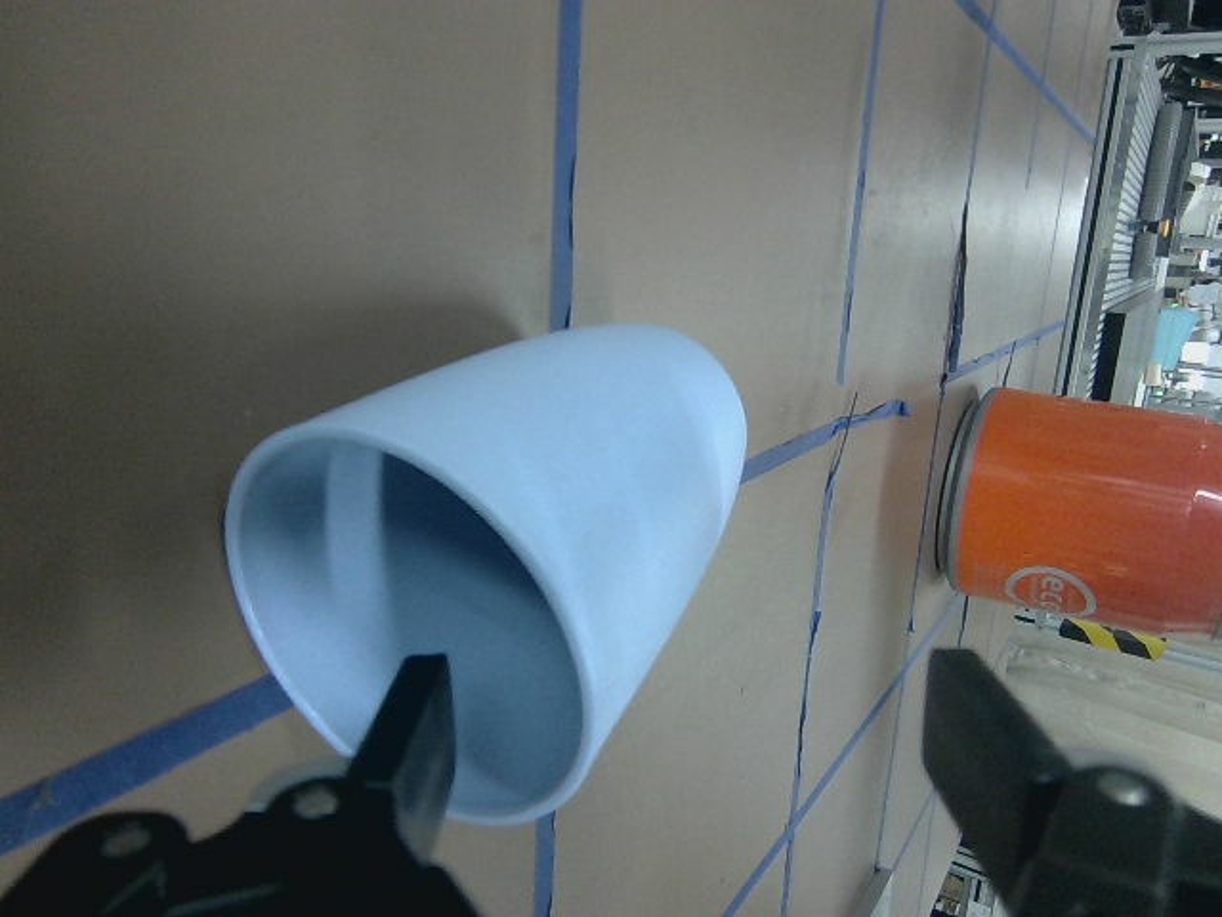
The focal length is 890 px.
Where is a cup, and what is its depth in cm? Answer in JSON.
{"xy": [510, 511], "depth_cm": 13.5}
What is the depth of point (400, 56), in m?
0.18
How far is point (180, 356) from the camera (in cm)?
15.6
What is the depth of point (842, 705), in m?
0.57
